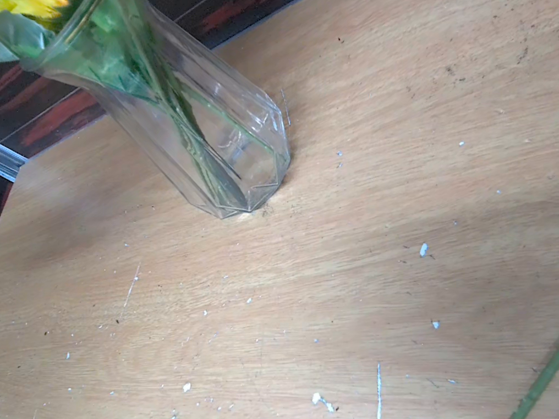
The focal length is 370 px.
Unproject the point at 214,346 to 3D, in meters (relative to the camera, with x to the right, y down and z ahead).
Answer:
(-0.052, 0.105, 0.293)

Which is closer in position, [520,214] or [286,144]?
[520,214]

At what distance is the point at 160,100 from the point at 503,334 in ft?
0.826

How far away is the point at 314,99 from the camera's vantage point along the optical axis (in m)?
0.356

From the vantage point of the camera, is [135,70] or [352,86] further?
[352,86]

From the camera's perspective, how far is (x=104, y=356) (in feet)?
1.198

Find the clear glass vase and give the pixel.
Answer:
(198, 106)

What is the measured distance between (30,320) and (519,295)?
0.548 m

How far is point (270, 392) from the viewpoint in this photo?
0.247m

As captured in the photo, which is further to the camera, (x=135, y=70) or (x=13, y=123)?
(x=13, y=123)

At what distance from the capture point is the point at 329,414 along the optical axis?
8.63 inches

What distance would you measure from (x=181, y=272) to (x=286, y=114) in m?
0.176

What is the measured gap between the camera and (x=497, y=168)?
23.1cm

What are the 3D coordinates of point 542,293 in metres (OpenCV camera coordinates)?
(0.138, 0.041, 0.188)

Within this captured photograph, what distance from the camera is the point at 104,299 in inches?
16.08

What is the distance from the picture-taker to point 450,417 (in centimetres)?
18.5

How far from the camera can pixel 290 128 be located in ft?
1.173

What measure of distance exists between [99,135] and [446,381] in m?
0.598
